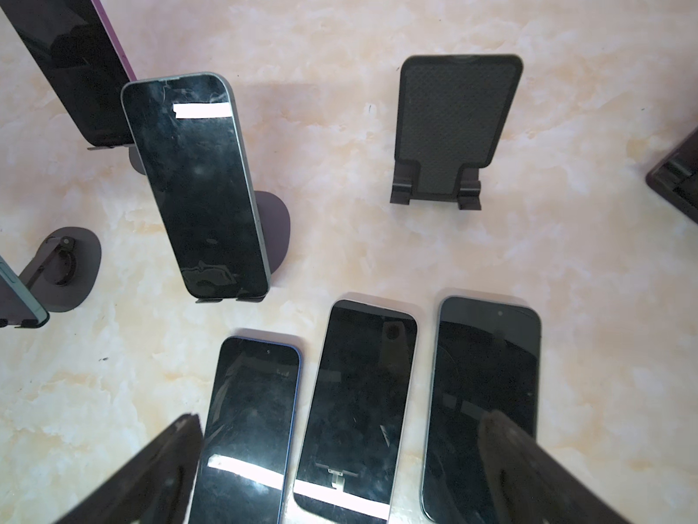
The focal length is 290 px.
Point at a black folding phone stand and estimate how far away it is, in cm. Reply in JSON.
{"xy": [455, 90], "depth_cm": 17.6}
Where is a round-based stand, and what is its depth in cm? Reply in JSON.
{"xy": [63, 286], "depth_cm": 29.1}
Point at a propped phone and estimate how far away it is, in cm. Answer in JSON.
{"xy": [179, 110], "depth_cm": 18.1}
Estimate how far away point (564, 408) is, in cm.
20.6
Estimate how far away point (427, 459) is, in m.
0.21
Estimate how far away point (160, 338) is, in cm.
26.5
